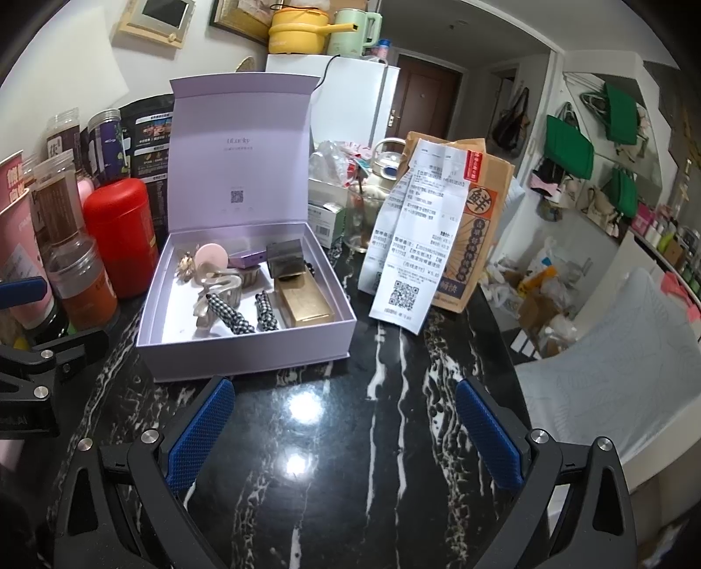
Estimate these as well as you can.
Prompt: does the point at (373, 419) sit closer to the lens than the gold perfume bottle located at (305, 302) does
Write 1 for yes and 0 for no.
Response: 1

Prompt: Find the depth of the lilac gift box located at (246, 355). Measure in centimetres. Answer in a sentence.
Response: I'd say 24.3 centimeters.

Prompt: is the red canister located at (123, 239) further away than 10 centimeters from cam
Write 1 for yes and 0 for no.
Response: 1

Prompt: As seen in the photo, which lies farther from the camera: the point at (459, 356) or the point at (405, 95)? Answer in a sentence.
Response: It would be the point at (405, 95).

Prompt: As seen in the photo, which lies farther from the camera: the point at (534, 216) or the pink round compact located at (211, 258)? Tell me briefly.
Response: Looks like the point at (534, 216).

Prompt: How far is the pink round compact located at (211, 258) located from the red canister located at (123, 239)? Measure in centimetres. Tell me briefly.
Response: Approximately 13.2 centimeters.

Prompt: Need the closer of the purple case located at (248, 259) and the point at (177, 427) to the camera. Tell me briefly.
Response: Should be the point at (177, 427).

Prompt: what is distance of the point at (397, 313) to the camera
Measure in centimetres. Tell me briefly.
Response: Roughly 34.6 centimeters.

